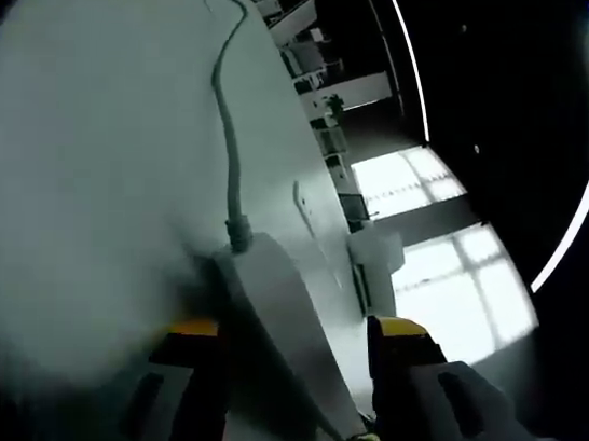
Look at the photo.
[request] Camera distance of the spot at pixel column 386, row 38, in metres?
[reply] approximately 3.396 metres
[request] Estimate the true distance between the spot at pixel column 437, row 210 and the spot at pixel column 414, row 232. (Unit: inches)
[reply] approximately 21.7 inches
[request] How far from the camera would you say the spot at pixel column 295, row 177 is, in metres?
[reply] approximately 0.377 metres
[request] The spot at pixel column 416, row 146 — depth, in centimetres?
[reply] approximately 414.8 centimetres
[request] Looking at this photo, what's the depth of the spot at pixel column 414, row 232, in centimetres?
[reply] approximately 286.5 centimetres
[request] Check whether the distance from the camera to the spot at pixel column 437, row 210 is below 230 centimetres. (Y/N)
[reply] N
